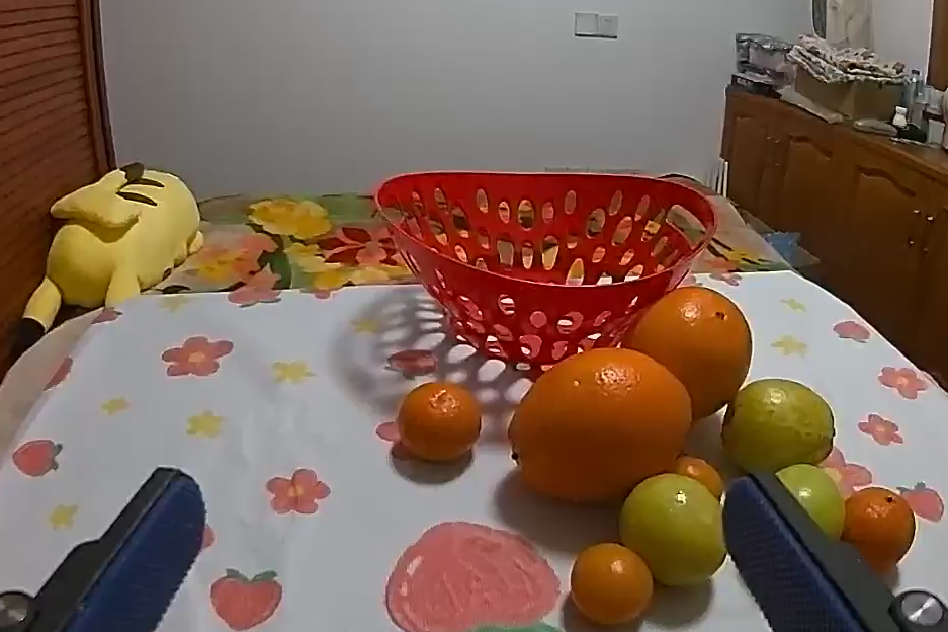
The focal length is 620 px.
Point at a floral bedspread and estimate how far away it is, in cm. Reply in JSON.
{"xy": [311, 241], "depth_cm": 133.3}
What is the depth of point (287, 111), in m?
2.137
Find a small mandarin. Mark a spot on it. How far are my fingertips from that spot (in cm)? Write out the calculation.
Where the fingertips would meet: pixel (465, 455), depth ≈ 13.1 cm
Small mandarin: pixel (439, 420), depth ≈ 32.6 cm
Forward = object depth - fingertip depth = 32.6 - 13.1 = 19.5 cm
Right of the fingertips ≈ -1.4 cm
Down from the fingertips ≈ 3.3 cm
Straight-line distance = sqrt(forward^2 + right^2 + down^2) = sqrt(19.5^2 + (-1.4)^2 + 3.3^2) = 19.8 cm
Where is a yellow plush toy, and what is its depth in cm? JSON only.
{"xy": [123, 231], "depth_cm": 94.5}
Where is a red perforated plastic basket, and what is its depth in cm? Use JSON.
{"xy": [543, 251], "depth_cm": 55.1}
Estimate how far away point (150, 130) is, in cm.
207.5
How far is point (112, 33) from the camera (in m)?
1.881
